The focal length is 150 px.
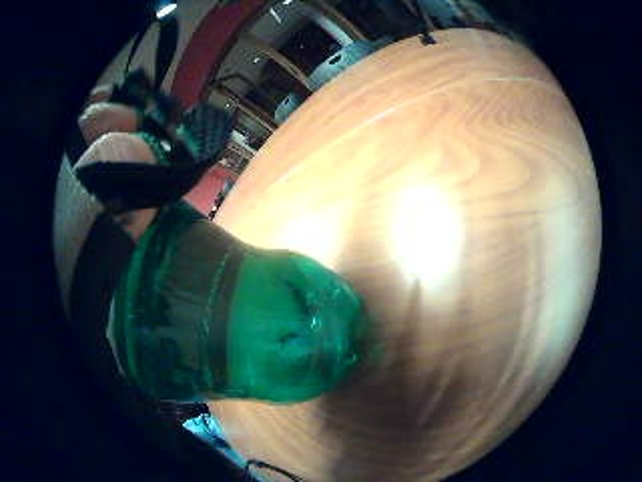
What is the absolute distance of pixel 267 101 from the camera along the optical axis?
2.17 metres

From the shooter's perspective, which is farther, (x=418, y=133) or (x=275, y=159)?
(x=275, y=159)

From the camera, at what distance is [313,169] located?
0.543ft

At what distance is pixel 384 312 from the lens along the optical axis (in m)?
0.06

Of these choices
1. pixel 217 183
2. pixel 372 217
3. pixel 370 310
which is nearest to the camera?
pixel 370 310

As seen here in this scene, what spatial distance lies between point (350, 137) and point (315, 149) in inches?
2.50

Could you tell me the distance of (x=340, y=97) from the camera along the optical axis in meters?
0.24

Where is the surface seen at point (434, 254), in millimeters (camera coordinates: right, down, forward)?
(46, 9, 55)

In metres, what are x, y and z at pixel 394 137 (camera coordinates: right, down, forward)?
(0.052, -0.072, 0.097)

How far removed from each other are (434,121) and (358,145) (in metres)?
0.07

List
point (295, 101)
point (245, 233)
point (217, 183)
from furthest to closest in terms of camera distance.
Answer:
point (217, 183), point (295, 101), point (245, 233)

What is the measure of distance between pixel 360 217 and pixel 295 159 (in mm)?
189

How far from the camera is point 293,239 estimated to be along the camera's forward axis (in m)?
0.14

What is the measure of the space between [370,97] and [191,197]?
13.071 ft

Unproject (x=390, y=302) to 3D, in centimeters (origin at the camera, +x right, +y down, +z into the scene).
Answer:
(2.9, 3.1, 6.1)

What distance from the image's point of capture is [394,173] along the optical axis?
0.09 meters

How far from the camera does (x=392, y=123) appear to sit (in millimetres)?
105

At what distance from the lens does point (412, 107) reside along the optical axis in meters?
0.10

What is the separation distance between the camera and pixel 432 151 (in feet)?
0.23

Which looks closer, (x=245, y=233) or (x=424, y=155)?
(x=424, y=155)

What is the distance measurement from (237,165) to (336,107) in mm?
3879

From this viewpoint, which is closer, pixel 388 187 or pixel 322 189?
pixel 388 187

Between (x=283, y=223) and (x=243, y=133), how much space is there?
14.150 feet
